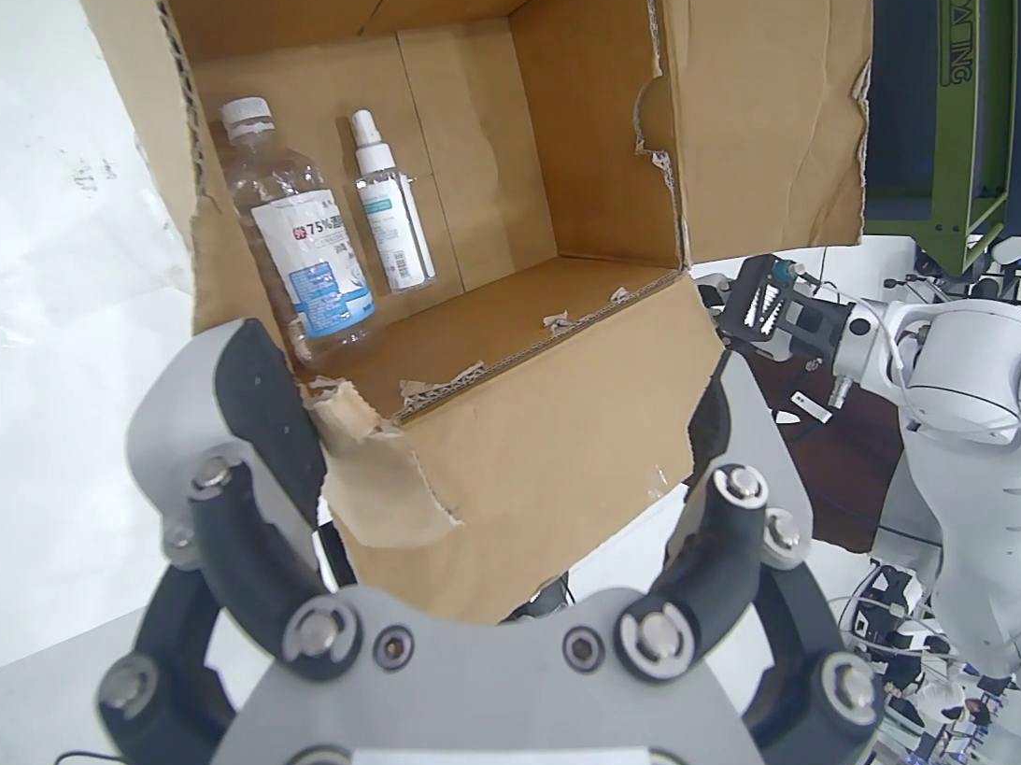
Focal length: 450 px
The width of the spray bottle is 0.038 m.
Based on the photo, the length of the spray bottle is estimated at 0.136 m.
